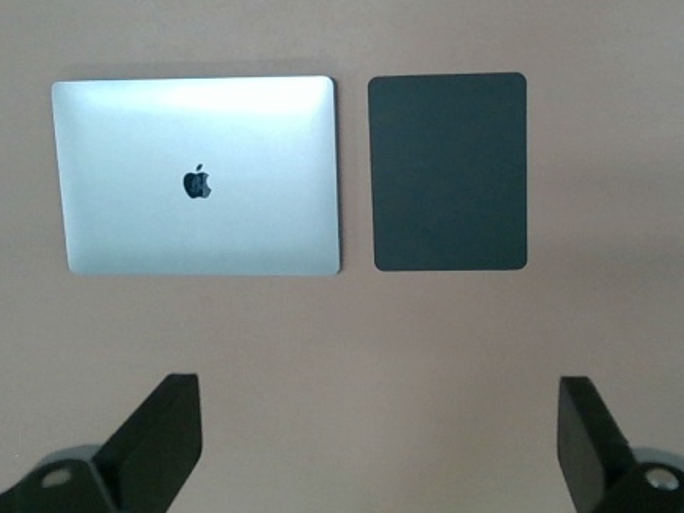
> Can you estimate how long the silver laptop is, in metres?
0.302m
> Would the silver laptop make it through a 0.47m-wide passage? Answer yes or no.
yes
